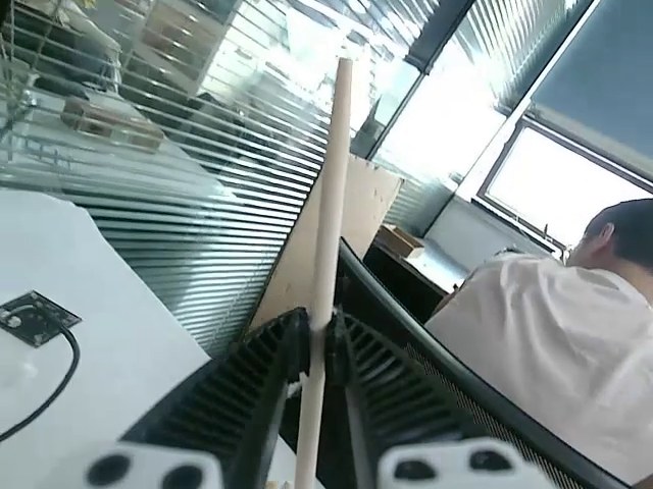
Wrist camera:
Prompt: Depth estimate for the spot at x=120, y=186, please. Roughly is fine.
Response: 85 centimeters, roughly.

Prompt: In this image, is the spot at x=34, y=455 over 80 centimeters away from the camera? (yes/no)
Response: no

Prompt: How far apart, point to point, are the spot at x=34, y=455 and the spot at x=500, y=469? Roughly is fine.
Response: 39 centimeters

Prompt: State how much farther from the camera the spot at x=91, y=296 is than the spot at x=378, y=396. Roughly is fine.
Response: Approximately 44 centimeters.

